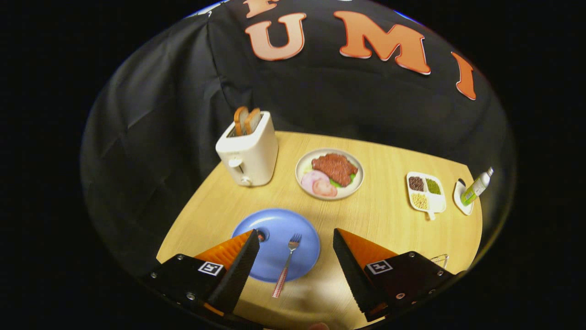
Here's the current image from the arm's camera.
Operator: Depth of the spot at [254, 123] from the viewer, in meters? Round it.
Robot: Approx. 0.36 m.
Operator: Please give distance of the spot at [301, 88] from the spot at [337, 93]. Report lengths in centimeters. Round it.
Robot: Approx. 15 cm.
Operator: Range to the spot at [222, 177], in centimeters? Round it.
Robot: Approx. 49 cm.
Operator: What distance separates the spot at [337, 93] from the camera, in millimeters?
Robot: Approx. 487 mm.
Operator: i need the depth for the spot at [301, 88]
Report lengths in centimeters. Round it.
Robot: Approx. 53 cm.
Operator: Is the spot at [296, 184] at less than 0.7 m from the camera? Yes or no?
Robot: Yes.
